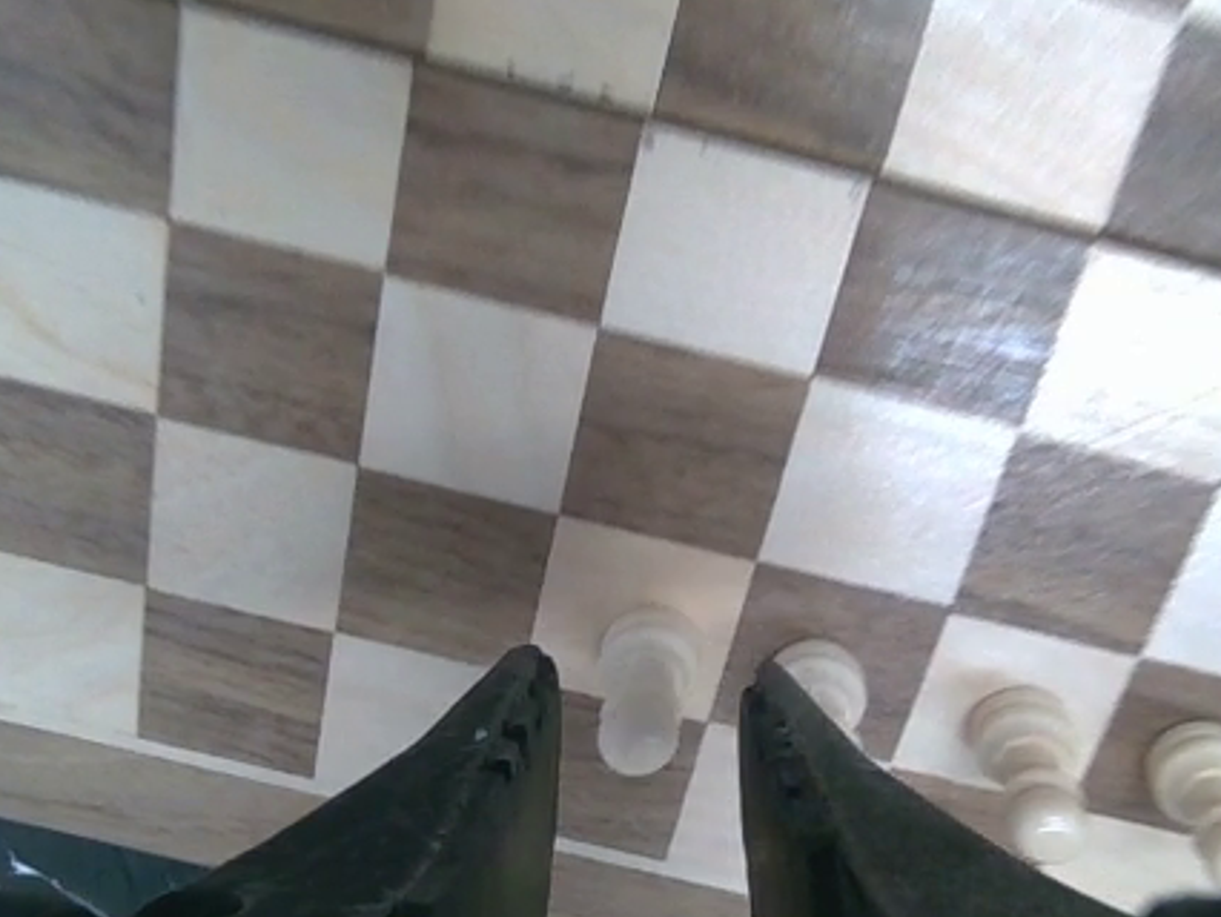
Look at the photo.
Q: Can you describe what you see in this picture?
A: I'm looking down at a wooden chessboard with a few pale chess pieces near one edge, and my two dark gripper fingers are on either side of one of them.
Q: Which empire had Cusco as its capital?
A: Cusco was the capital of the Inca Empire.
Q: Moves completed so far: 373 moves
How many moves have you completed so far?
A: I've completed 373 moves so far.
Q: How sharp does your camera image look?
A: Slightly soft and blurry
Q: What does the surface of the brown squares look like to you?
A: The brown squares have streaky, darker wood grain running across them.
Q: Depth estimate for the upright pale pawn at pixel (634,717), please.
A: 18.6cm.
Q: Can you estimate how long the upright pale pawn at pixel (634,717) is?
A: 2.6cm.
